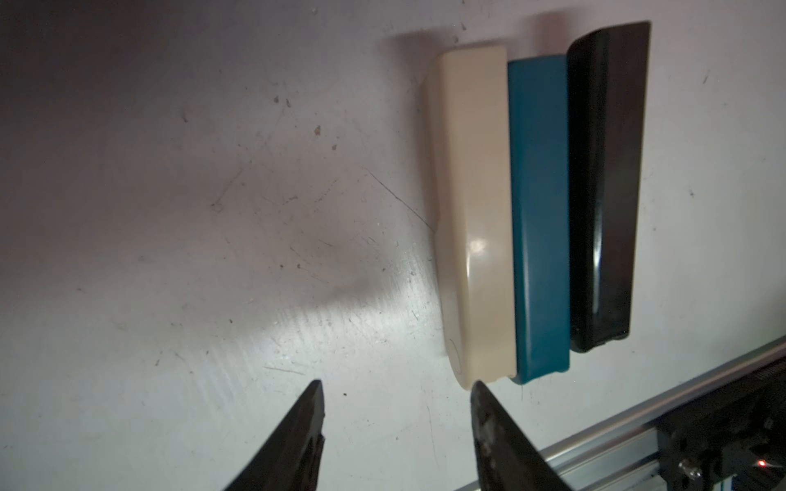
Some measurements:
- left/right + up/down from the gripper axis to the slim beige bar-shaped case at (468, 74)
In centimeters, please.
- Move 2.7 cm to the right and 9.4 cm up.
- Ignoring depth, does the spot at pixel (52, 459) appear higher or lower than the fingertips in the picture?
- The spot at pixel (52, 459) is lower in the picture.
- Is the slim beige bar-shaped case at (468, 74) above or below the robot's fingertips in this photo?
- The slim beige bar-shaped case at (468, 74) appears above the robot's fingertips in the photo.
